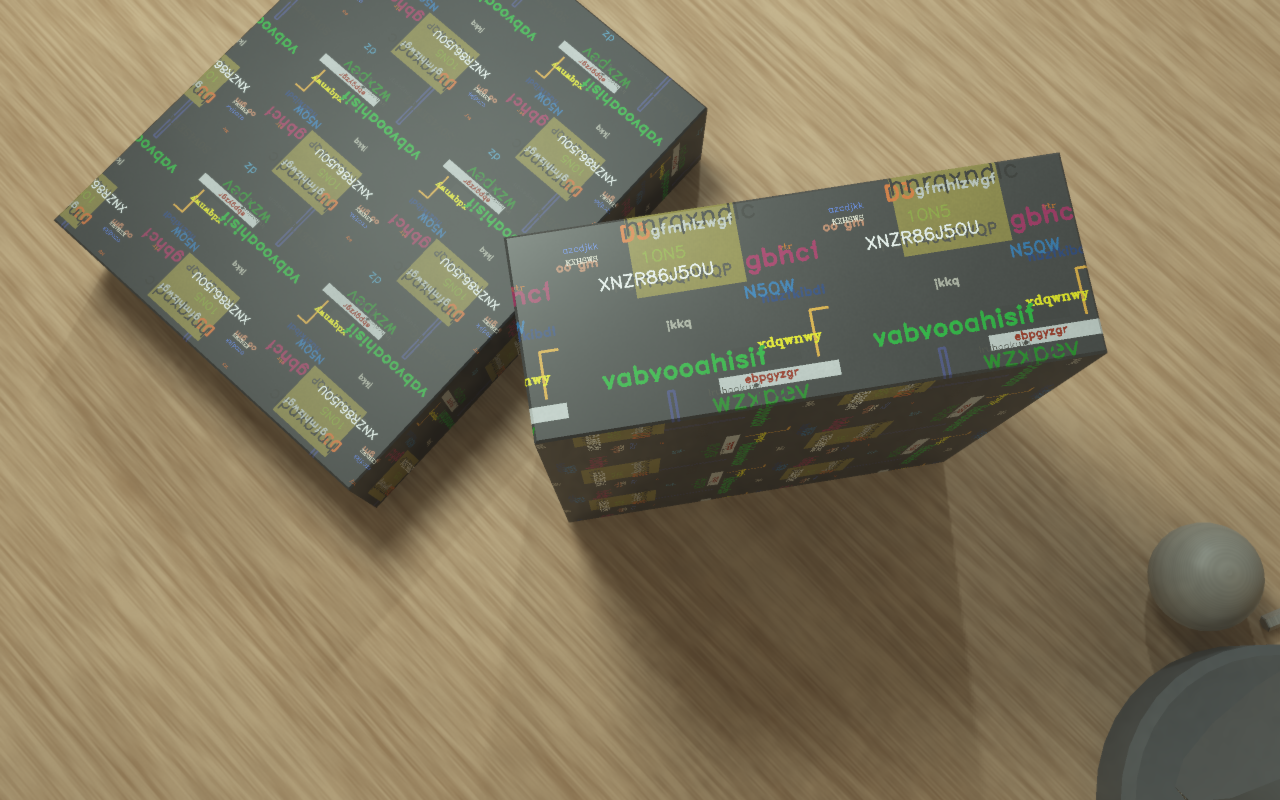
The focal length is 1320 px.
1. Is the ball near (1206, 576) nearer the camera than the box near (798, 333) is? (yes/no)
no
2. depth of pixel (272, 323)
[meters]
It's about 0.51 m away.
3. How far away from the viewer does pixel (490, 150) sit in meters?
Estimated at 0.52 m.
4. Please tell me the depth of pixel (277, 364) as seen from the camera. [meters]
Looks like 0.50 m.
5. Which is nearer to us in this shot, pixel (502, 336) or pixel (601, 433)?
Pixel (601, 433), it seems.
